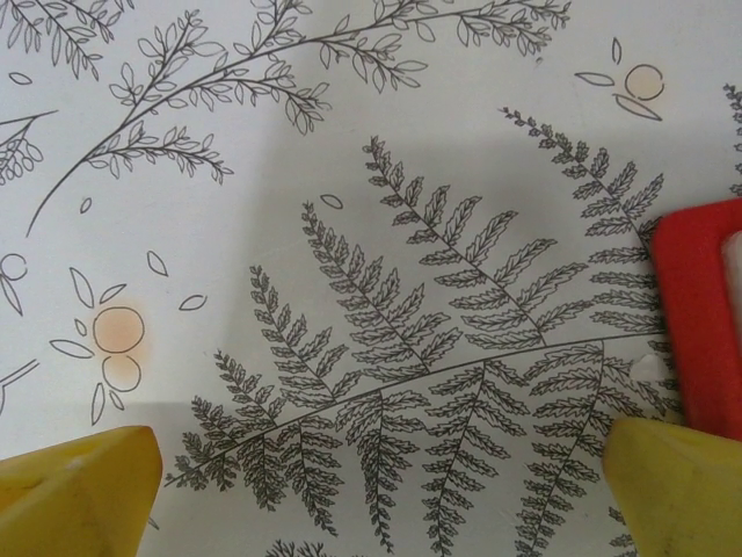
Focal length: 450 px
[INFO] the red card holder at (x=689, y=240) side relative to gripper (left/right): Right.
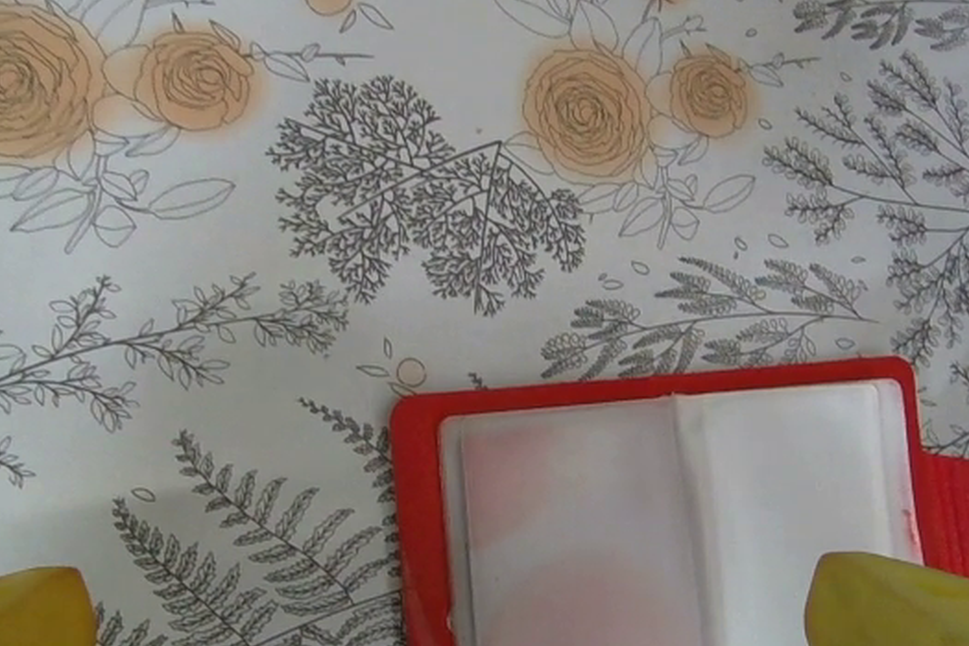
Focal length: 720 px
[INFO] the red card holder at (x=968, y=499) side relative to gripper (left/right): Right.
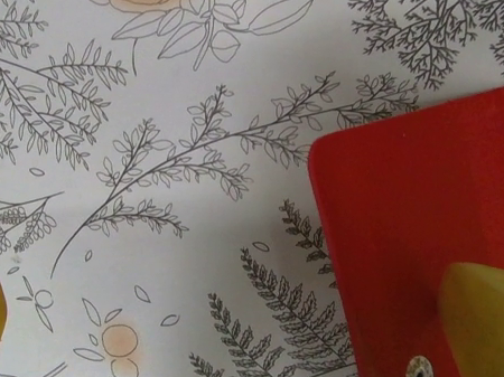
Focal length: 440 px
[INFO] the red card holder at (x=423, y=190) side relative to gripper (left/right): Right.
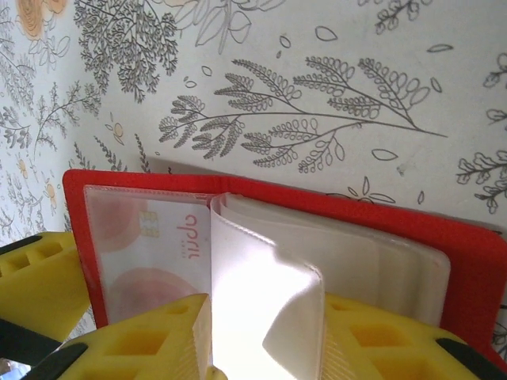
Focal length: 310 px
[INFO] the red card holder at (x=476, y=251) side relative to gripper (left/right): Right.
